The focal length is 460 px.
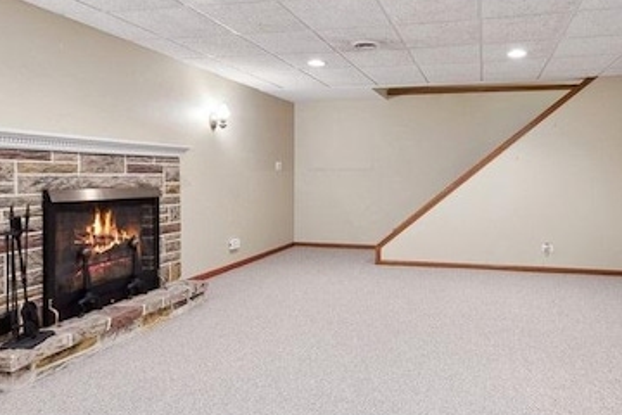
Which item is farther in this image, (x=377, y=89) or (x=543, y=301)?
(x=377, y=89)

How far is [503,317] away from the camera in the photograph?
389cm

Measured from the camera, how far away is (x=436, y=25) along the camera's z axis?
3415 millimetres

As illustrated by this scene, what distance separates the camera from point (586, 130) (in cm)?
517

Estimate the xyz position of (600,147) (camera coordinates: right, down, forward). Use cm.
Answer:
(353, -73, 513)

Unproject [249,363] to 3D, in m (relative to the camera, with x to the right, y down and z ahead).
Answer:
(-0.36, 1.00, 3.17)

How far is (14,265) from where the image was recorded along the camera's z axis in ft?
10.7

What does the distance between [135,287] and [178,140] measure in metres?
1.61

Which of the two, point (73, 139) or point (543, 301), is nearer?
point (73, 139)

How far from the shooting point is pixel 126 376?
10.1 ft

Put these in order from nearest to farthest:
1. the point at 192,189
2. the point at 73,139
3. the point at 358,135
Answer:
1. the point at 73,139
2. the point at 192,189
3. the point at 358,135

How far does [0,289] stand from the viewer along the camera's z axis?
10.6ft

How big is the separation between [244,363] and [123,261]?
1705 millimetres

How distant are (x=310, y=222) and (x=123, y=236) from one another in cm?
398

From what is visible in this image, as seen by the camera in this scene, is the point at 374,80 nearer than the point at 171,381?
No

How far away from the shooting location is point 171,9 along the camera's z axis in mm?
3373

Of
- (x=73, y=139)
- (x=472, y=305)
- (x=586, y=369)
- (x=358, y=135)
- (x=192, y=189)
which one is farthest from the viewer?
(x=358, y=135)

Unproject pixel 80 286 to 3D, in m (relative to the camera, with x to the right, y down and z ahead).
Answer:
(-1.70, 0.57, 3.85)

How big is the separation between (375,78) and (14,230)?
3.85m

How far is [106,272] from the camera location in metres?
4.11

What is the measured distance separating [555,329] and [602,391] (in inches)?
43.1

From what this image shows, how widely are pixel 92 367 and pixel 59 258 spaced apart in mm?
875

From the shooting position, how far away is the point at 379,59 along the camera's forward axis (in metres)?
4.52
